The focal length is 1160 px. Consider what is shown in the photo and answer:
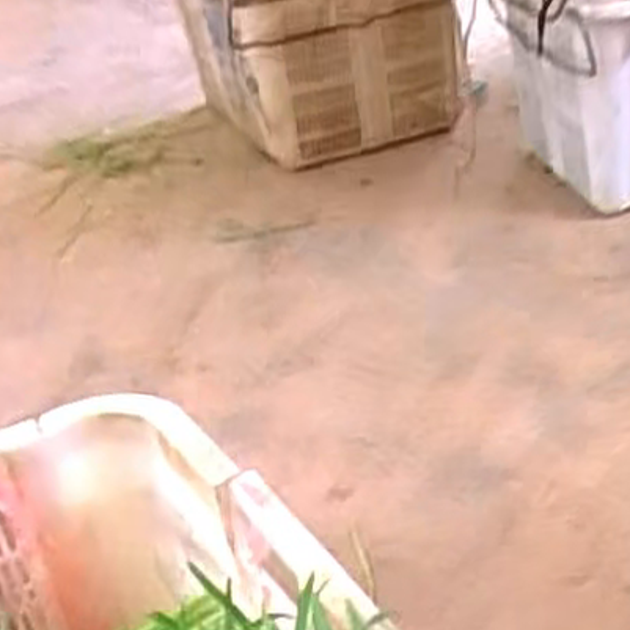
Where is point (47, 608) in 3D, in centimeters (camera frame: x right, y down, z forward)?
(-20.3, 22.5, 89.6)

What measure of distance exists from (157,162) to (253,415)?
26.70 inches

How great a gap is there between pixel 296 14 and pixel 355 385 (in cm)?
65.2

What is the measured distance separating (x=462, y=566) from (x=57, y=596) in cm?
43.1

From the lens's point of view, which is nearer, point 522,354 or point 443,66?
point 522,354

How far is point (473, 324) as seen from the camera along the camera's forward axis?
150.9cm

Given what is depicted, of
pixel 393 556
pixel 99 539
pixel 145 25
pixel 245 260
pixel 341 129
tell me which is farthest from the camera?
pixel 145 25

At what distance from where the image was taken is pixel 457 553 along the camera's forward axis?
1167mm

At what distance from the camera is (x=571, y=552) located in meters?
1.147

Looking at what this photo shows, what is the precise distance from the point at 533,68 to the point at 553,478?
0.803 metres

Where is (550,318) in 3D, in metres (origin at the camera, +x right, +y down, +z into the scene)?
(0.312, 0.004, 1.520)

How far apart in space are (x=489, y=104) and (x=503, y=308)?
0.583 metres

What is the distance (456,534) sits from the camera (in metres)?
1.190

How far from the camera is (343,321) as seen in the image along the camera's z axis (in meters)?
1.574

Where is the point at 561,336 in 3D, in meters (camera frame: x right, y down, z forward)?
(0.320, 0.028, 1.491)

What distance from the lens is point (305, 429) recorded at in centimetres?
143.7

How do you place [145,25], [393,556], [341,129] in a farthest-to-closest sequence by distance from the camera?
1. [145,25]
2. [341,129]
3. [393,556]

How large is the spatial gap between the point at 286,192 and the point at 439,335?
474 mm

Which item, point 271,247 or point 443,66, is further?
point 443,66

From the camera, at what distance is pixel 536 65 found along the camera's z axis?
180.2cm

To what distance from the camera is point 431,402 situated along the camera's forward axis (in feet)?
4.611

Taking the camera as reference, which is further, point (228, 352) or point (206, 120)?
point (206, 120)

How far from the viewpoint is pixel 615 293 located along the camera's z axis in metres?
1.544
